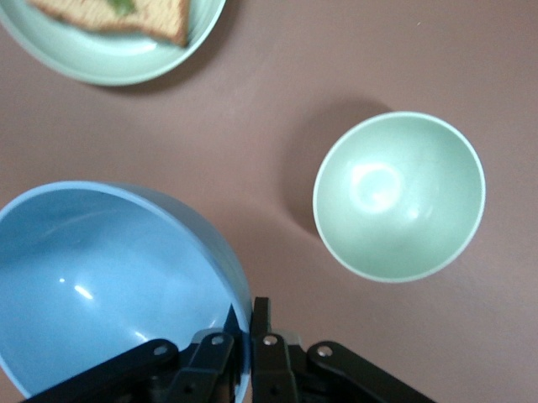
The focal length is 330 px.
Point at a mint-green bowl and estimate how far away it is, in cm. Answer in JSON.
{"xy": [400, 185], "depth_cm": 30.2}
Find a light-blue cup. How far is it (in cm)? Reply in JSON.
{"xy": [113, 268], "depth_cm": 18.6}
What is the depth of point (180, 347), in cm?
19.6
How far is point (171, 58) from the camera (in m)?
0.272
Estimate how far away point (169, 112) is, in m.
0.294
